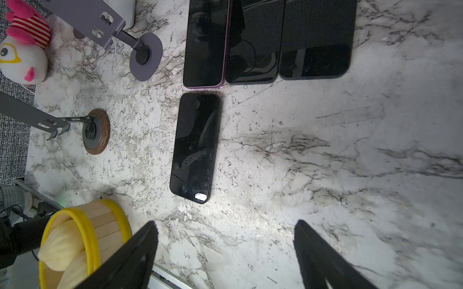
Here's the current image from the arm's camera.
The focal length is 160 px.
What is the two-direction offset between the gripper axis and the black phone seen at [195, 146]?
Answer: 4.0 cm to the left, 2.8 cm down
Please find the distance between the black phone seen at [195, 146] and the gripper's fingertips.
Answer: ~15.4 cm
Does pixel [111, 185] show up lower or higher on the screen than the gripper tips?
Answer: higher
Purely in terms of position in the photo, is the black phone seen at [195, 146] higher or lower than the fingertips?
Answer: higher
